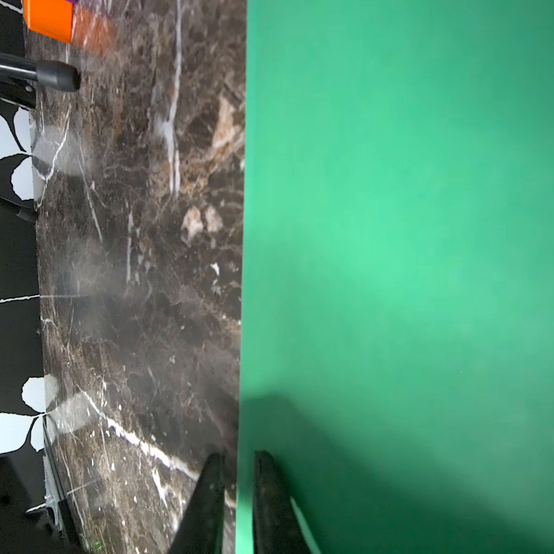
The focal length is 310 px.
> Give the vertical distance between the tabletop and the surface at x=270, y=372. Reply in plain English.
It's 0.00 meters up.
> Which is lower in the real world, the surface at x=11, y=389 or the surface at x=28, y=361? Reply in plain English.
The surface at x=28, y=361 is lower.
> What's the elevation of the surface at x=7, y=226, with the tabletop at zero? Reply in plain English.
It's 0.03 meters up.
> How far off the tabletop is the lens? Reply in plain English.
The camera is at 0.06 meters.
